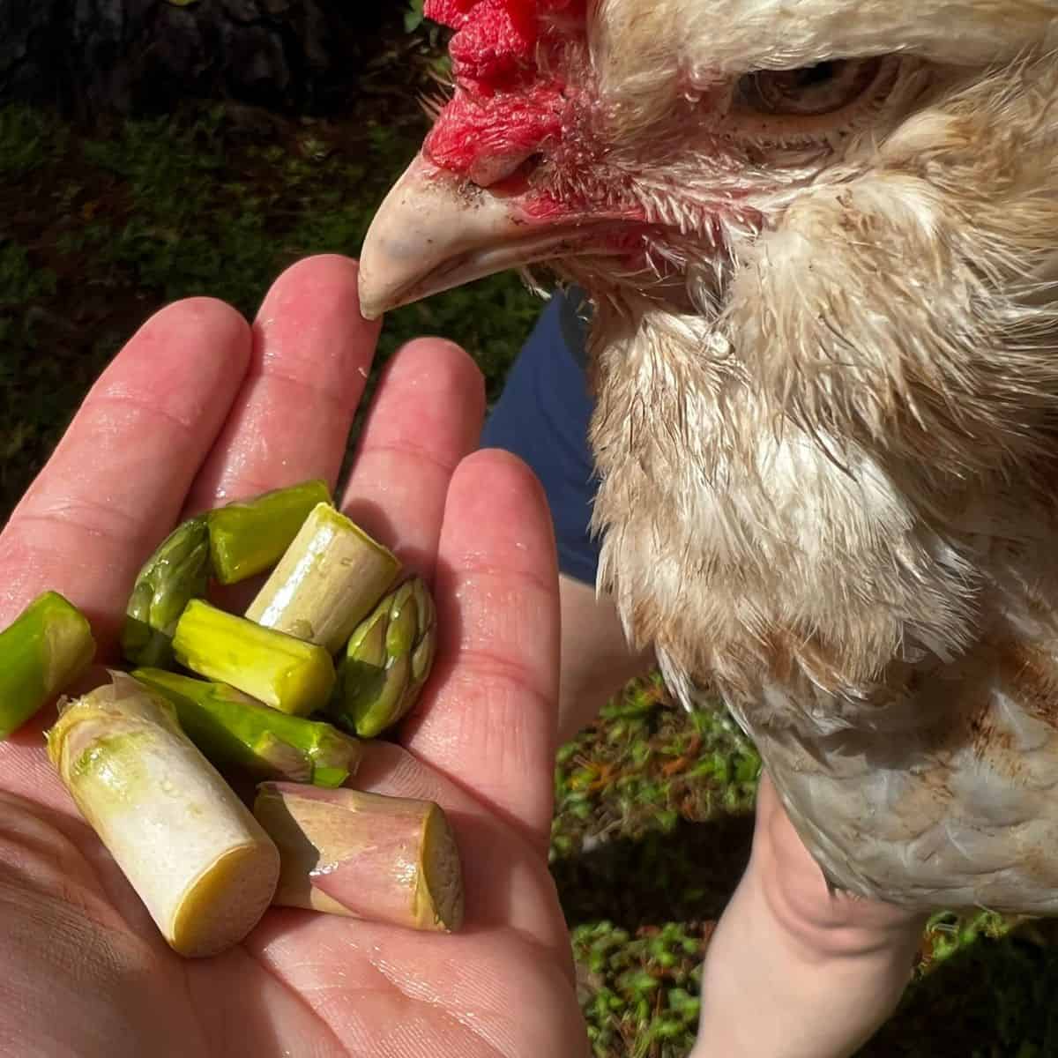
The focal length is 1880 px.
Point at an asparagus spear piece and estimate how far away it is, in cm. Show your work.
Pixel: (164, 816)
Opposite edges: (85, 696), (244, 935)
Span in the image = sqrt((244 - 85)**2 + (935 - 696)**2) = 287 px
Actual span ~ 3.9 cm
Depth = focal length * actual span / span in the image = 1880 * 3.9 / 287 = 25.5 cm
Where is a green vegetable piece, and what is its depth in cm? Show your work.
Pixel: (255, 732)
Opposite edges: (132, 673), (354, 772)
Span in the image = sqrt((354 - 132)**2 + (772 - 673)**2) = 243 px
Actual span ~ 3.6 cm
Depth = focal length * actual span / span in the image = 1880 * 3.6 / 243 = 27.9 cm
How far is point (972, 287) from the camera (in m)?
0.198
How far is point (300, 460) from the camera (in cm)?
32.9
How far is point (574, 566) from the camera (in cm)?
36.0
